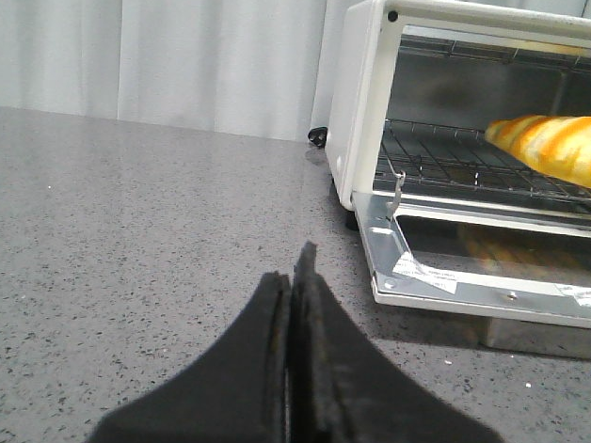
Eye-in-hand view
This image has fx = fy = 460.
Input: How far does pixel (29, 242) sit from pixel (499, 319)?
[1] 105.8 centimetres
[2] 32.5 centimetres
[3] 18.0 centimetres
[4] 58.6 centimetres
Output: 2
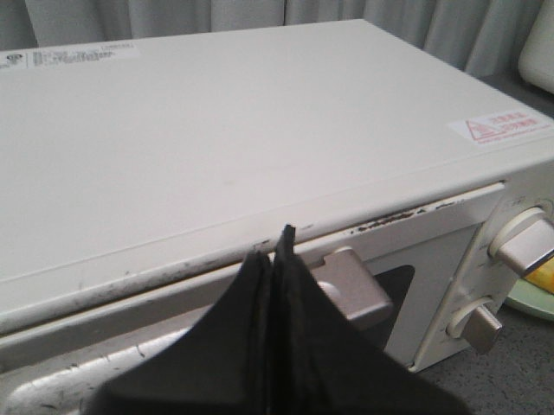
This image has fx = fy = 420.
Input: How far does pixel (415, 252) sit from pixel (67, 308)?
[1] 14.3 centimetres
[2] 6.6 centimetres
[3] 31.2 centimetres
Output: 1
